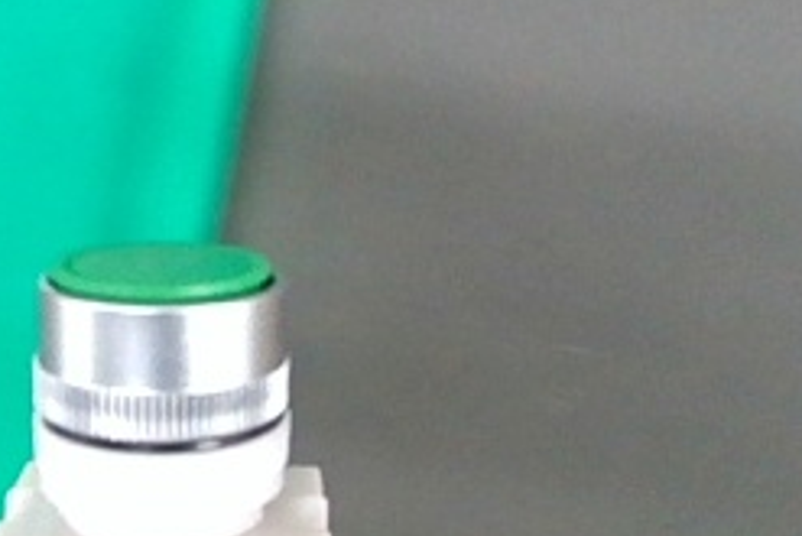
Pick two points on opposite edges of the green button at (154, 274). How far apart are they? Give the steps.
Physical size ≈ 2.4 cm
Edge pixels: (50, 274), (274, 274)
Size in the image = 274 - 50 = 224 px
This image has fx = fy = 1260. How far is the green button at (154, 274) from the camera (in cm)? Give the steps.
Depth = focal length × physical size / size in the image = 1260 × 2.4 / 224 = 13.5 cm
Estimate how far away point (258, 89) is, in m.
0.410
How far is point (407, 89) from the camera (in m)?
0.411
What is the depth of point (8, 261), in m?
0.427
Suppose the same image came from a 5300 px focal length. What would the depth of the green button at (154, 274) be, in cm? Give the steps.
Depth = focal length × physical size / size in the image = 5300 × 2.4 / 224 = 56.8 cm
